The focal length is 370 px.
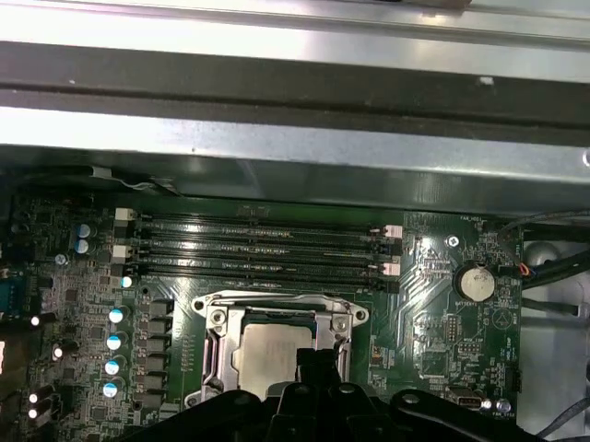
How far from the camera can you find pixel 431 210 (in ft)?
0.693

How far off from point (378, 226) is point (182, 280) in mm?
117

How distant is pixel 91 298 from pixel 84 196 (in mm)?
60

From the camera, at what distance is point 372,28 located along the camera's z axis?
24.7 centimetres

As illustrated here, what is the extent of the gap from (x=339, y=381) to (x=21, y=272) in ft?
0.641

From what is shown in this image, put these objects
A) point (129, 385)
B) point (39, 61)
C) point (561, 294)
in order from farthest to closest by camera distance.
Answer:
point (561, 294)
point (129, 385)
point (39, 61)

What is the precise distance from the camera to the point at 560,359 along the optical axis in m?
0.228

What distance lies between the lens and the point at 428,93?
0.066 metres

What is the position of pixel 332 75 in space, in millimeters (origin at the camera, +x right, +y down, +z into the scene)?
(7, -27, 66)

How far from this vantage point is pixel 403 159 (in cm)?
6.7

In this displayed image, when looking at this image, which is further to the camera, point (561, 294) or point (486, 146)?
point (561, 294)

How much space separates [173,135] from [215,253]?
15.1 centimetres

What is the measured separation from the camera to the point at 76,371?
20.9 centimetres

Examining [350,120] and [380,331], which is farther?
[380,331]

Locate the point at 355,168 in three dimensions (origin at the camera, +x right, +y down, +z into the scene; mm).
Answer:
(12, -11, 68)

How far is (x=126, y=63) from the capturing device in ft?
0.215

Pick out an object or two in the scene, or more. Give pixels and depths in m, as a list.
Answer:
- cpu (265, 354): 0.204 m
- coin battery (475, 283): 0.209 m

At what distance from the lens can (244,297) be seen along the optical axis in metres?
0.210
